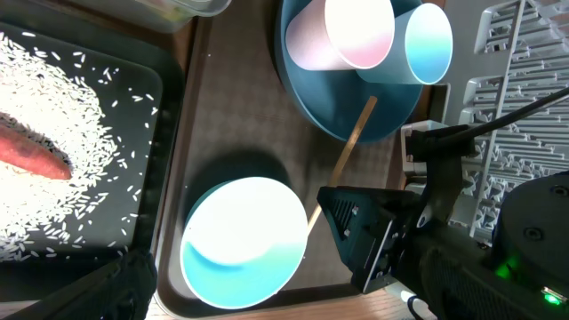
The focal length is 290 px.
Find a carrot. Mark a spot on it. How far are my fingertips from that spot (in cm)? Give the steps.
Where the fingertips would meet: pixel (283, 262), depth: about 9.5 cm
Carrot: pixel (22, 154), depth: about 18.9 cm
Forward = object depth - fingertip depth = 18.9 - 9.5 = 9.4 cm
Right of the fingertips: about -17.4 cm
Down from the fingertips: about -3.8 cm
Distance = sqrt(forward^2 + right^2 + down^2) = sqrt(9.4^2 + (-17.4)^2 + (-3.8)^2) = 20.1 cm
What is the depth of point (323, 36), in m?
0.228
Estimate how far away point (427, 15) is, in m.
0.285
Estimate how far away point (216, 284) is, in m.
0.263
